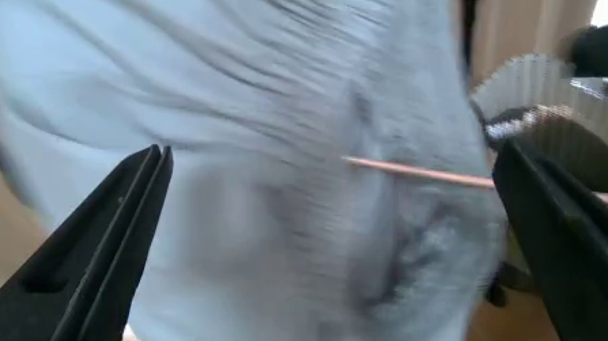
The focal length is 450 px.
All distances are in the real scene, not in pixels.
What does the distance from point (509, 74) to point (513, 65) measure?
2.1cm

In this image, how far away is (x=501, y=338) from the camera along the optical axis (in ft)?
3.739

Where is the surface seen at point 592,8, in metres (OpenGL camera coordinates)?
(0.863, 0.485, -1.337)

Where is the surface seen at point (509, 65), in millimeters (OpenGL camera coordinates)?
(499, 255, -1088)

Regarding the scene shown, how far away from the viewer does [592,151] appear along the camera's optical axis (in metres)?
1.061

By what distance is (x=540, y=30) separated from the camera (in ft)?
4.212

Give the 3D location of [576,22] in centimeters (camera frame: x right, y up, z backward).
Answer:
(81.6, 44.5, -134.0)

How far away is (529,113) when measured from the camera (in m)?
1.185

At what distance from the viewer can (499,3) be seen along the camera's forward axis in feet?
3.697

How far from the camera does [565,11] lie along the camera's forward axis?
1.288 m

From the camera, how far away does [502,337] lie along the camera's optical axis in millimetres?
1143

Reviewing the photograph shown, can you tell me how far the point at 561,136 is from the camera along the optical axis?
3.812 ft

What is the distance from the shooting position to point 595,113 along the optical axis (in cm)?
105.4
